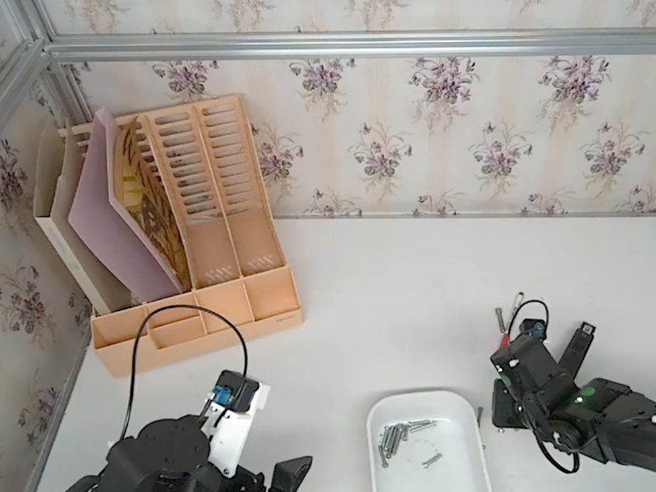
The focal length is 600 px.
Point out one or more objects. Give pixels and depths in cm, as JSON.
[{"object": "black stapler", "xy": [572, 359], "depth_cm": 98.8}, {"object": "beige folder", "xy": [61, 153], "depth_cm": 88.6}, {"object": "pink folder", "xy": [90, 208], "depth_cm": 83.9}, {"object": "beige desk file organizer", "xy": [195, 173], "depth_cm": 111.2}]
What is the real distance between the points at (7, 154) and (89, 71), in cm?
21.7
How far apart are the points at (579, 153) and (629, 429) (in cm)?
71.8
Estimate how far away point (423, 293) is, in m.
1.105
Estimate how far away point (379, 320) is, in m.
1.068
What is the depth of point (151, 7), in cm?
94.6
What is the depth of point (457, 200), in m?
1.247
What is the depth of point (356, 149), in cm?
115.6
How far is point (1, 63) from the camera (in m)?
0.882
